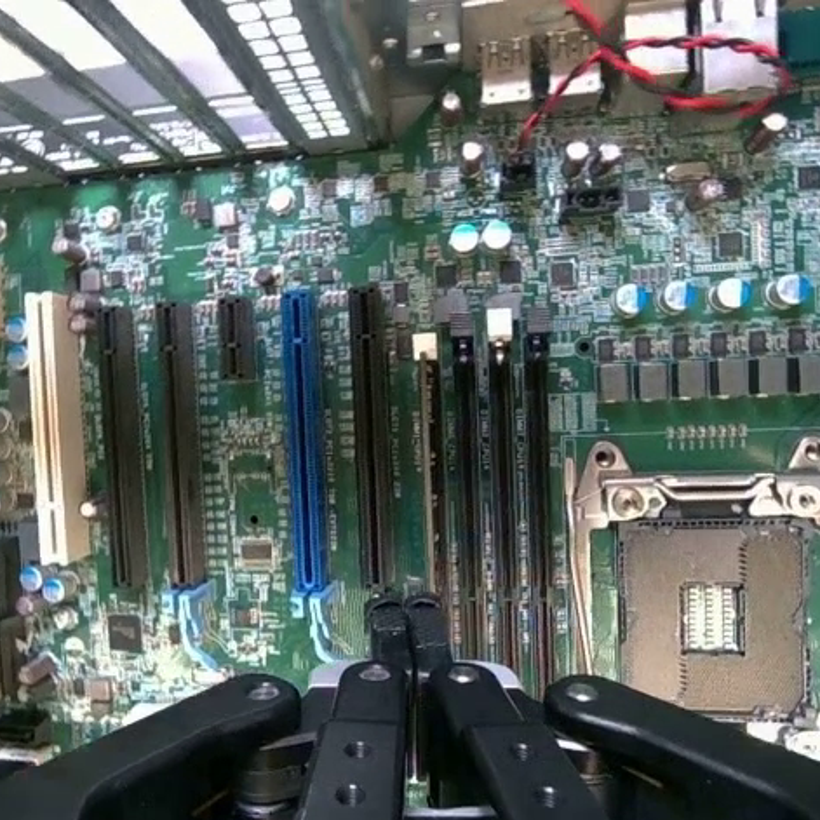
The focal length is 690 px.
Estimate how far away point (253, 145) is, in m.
0.205
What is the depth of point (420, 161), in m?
0.205
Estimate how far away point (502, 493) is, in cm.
20.1
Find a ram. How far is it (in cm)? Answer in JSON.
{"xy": [427, 453], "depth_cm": 20.6}
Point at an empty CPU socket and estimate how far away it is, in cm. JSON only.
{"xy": [709, 601], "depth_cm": 19.4}
